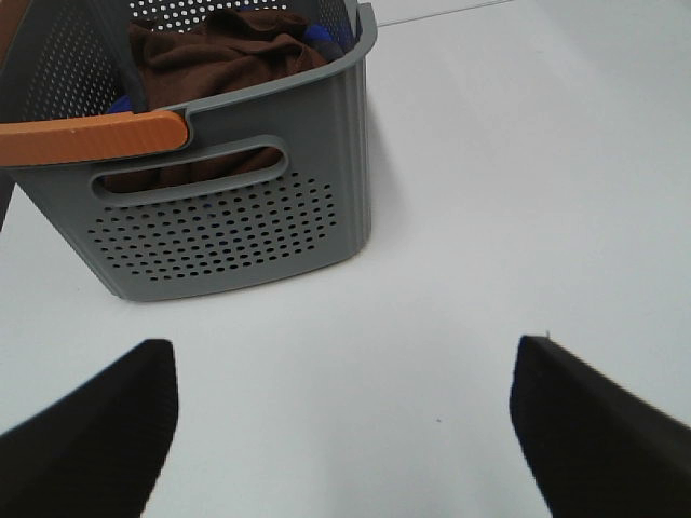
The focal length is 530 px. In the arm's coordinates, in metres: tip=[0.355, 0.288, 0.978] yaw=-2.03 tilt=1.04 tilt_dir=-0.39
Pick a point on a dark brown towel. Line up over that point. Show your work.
Dark brown towel: at (221, 59)
Where the gripper would land: below the image
Gap right in the image ≈ -0.117 m
Gap up in the image ≈ 0.352 m
Image right, in the arm's axes = (cos(yaw), sin(yaw)) = (cos(-2.03), sin(-2.03)) = (-0.443, -0.896)
Image up, in the arm's axes = (-sin(yaw), cos(yaw)) = (0.896, -0.443)
Move = gap right × image right + gap up × image up = -0.117 × (-0.443, -0.896) + 0.352 × (0.896, -0.443) = (0.367, -0.051) m
New position = tip + move = (0.355, 0.288) + (0.367, -0.051) = (0.722, 0.237) m
Distance to move = √(0.367² + (-0.051)²) = 0.371 m
Lined up to begin with (within 0.02 m)? 0.371 ≥ 0.02, so no
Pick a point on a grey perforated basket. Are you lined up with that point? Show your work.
Grey perforated basket: at (239, 231)
Where the gripper would land: below the image
Gap right in the image ≈ -0.093 m
Gap up in the image ≈ 0.194 m
Image right, in the arm's axes = (cos(yaw), sin(yaw)) = (cos(-2.03), sin(-2.03)) = (-0.443, -0.896)
Image up, in the arm's axes = (-sin(yaw), cos(yaw)) = (0.896, -0.443)
Move = gap right × image right + gap up × image up = -0.093 × (-0.443, -0.896) + 0.194 × (0.896, -0.443) = (0.215, -0.003) m
New position = tip + move = (0.355, 0.288) + (0.215, -0.003) = (0.570, 0.285) m
Distance to move = √(0.215² + (-0.003)²) = 0.215 m
Lined up (within 0.02 m)? 0.215 ≥ 0.02, so no
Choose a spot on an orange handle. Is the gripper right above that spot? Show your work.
Orange handle: at (92, 136)
Where the gripper would land: below the image
Gap right in the image ≈ -0.145 m
Gap up in the image ≈ 0.175 m
Image right, in the arm's axes = (cos(yaw), sin(yaw)) = (cos(-2.03), sin(-2.03)) = (-0.443, -0.896)
Image up, in the arm's axes = (-sin(yaw), cos(yaw)) = (0.896, -0.443)
Move = gap right × image right + gap up × image up = -0.145 × (-0.443, -0.896) + 0.175 × (0.896, -0.443) = (0.221, 0.052) m
New position = tip + move = (0.355, 0.288) + (0.221, 0.052) = (0.576, 0.340) m
Distance to move = √(0.221² + 0.052²) = 0.227 m
Lined up (within 0.02 m)? 0.227 ≥ 0.02, so no
